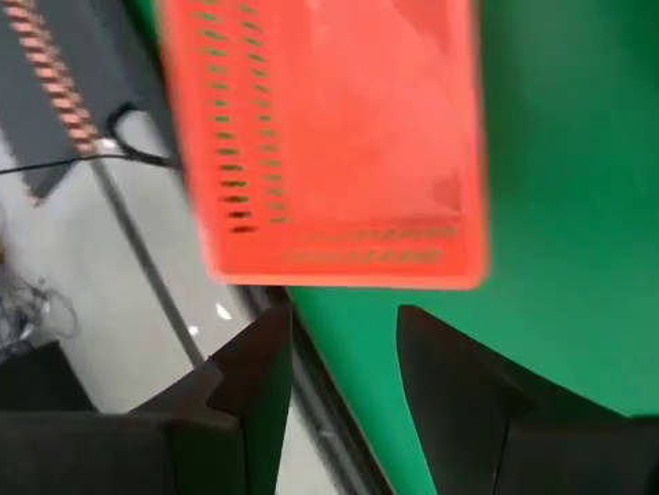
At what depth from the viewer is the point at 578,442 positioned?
0.046m

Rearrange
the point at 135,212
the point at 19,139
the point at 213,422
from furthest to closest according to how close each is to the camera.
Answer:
the point at 19,139
the point at 135,212
the point at 213,422

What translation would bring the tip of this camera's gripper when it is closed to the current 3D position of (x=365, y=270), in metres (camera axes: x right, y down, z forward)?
(0.008, -0.012, 0.044)

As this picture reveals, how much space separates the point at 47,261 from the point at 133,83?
183.1cm

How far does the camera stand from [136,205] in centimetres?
139.8

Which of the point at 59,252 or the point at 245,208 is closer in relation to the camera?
the point at 245,208

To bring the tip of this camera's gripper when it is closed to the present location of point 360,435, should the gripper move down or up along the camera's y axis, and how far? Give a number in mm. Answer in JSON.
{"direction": "down", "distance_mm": 76}

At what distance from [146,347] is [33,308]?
68.3cm

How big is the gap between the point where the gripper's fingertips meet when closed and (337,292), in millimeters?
111

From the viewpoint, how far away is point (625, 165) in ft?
0.512

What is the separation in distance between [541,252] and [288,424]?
17.4 centimetres

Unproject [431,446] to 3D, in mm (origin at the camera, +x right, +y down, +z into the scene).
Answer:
(20, 39, 87)

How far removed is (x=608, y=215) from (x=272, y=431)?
0.145 metres

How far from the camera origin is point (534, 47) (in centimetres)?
15.9

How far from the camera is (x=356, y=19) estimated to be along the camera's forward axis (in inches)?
7.06

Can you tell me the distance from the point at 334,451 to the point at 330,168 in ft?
0.462

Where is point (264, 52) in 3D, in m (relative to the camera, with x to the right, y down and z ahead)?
(-0.030, -0.088, 0.201)

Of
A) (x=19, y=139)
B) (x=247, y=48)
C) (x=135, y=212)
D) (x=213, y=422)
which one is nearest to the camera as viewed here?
(x=213, y=422)

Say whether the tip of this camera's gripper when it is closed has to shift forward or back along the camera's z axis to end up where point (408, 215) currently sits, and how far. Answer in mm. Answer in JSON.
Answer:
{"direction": "forward", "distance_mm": 81}

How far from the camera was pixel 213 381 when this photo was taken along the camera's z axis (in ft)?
0.219

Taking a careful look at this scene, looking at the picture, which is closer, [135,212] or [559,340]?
[559,340]

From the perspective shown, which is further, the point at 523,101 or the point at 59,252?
the point at 59,252

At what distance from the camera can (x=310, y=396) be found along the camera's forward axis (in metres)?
0.222

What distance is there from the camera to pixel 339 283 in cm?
15.7

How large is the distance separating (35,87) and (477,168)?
5.757 feet

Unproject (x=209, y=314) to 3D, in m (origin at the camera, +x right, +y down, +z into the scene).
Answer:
(-0.375, 0.207, 1.362)

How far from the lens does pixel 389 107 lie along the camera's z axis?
0.183 m
